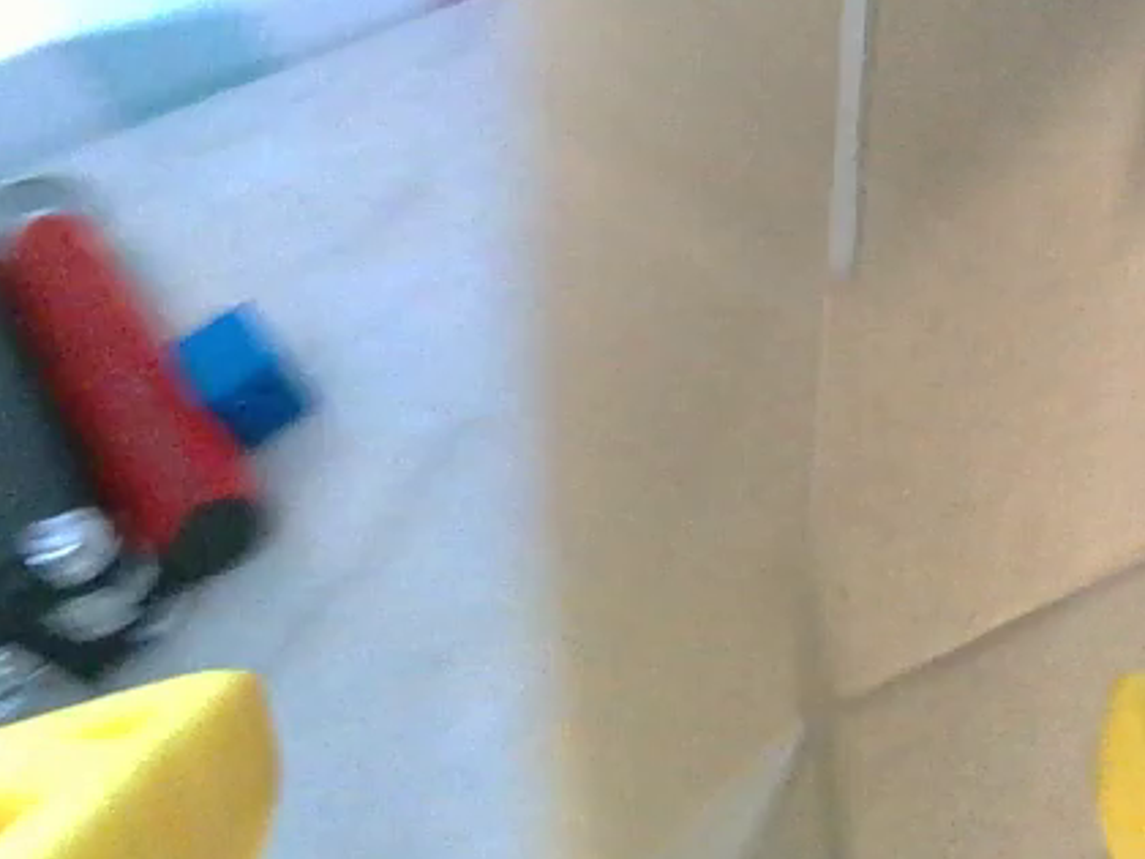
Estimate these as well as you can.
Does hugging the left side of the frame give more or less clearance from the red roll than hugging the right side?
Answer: less
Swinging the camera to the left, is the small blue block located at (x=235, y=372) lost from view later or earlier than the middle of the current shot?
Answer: later
